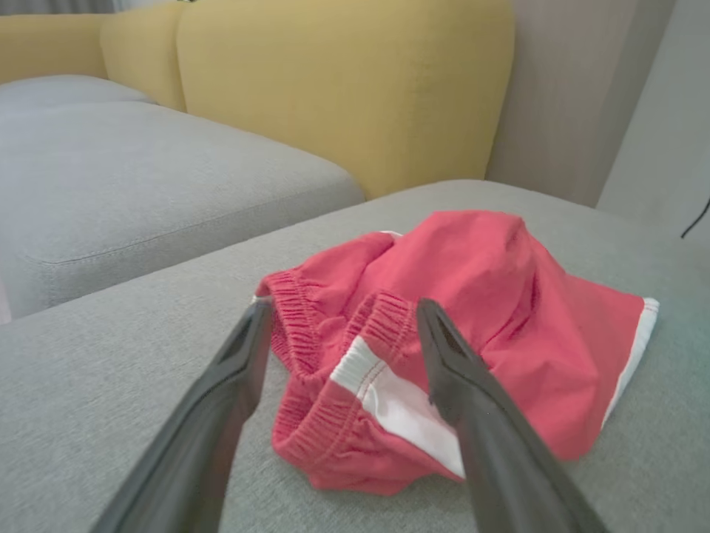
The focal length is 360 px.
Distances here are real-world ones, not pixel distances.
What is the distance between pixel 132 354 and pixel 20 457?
0.238ft

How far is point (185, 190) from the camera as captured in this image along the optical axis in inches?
20.46

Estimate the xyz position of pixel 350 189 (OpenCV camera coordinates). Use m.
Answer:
(-0.009, -0.144, 0.685)

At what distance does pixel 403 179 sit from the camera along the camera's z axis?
2.300 feet

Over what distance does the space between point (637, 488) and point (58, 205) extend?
25.09 inches

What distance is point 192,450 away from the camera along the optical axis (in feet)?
0.195

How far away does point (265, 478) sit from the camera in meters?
0.152

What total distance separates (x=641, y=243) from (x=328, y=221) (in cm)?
35.0

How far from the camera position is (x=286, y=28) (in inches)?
31.37

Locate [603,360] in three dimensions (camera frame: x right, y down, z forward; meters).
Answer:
(0.148, 0.056, 0.213)

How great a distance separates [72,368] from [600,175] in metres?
1.008

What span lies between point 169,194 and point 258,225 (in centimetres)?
12.9

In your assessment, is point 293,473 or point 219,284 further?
point 219,284

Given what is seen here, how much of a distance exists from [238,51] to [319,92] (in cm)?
37.2

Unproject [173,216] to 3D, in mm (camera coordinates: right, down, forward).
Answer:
(-243, -67, 477)

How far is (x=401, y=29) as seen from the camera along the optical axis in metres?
0.602

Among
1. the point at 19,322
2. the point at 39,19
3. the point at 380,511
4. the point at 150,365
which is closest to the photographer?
the point at 380,511

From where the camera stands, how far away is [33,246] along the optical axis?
408mm

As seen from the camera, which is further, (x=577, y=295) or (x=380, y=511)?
(x=577, y=295)

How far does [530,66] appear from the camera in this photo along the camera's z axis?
0.746 metres

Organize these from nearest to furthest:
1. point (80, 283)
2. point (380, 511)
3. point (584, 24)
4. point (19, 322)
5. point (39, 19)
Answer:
point (380, 511), point (19, 322), point (80, 283), point (584, 24), point (39, 19)

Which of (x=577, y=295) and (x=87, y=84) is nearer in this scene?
(x=577, y=295)

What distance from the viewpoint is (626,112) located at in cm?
78.7
